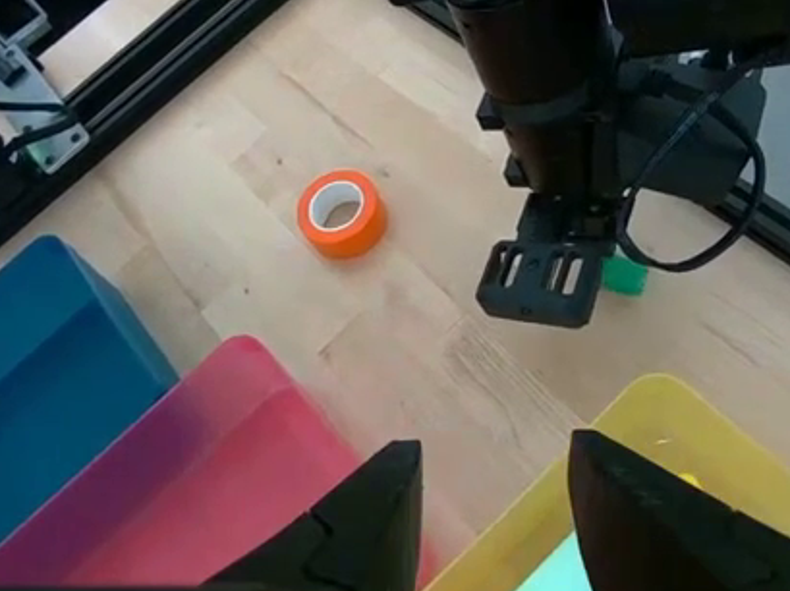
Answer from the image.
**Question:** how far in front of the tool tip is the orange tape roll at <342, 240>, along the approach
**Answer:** roughly 0.346 metres

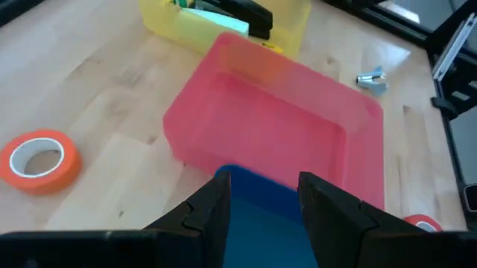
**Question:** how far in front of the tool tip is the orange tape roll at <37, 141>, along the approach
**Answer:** roughly 0.128 metres

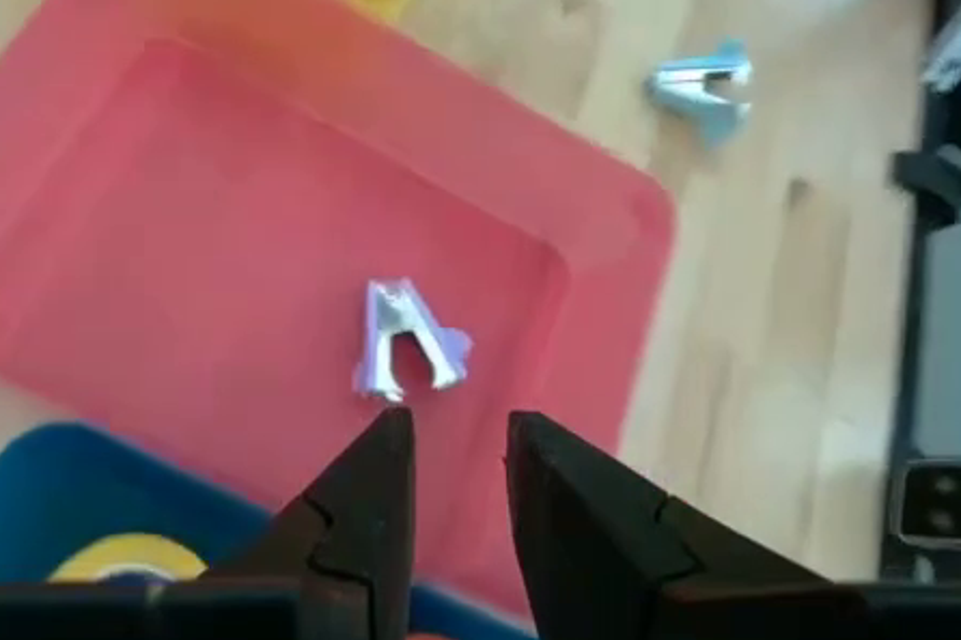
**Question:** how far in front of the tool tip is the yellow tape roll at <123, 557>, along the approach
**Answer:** roughly 0.094 metres

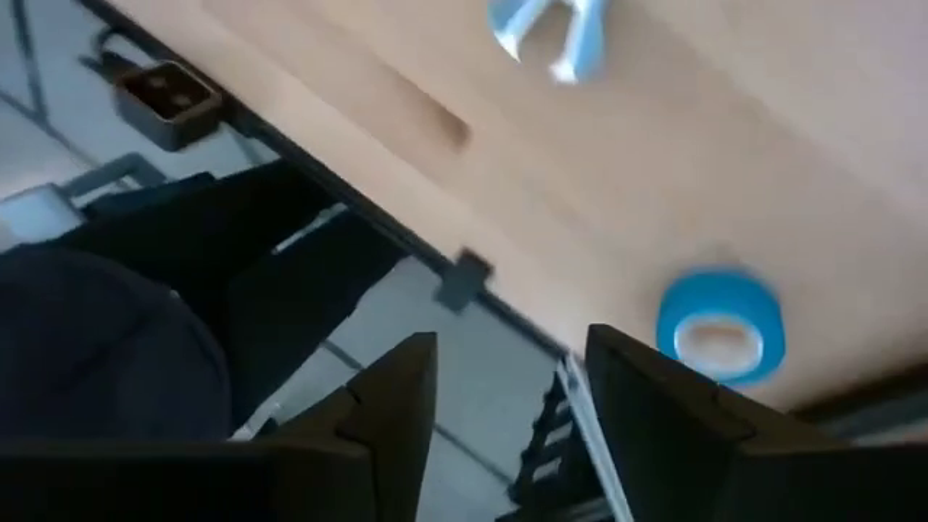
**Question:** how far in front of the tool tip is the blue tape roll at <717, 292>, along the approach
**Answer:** roughly 0.128 metres

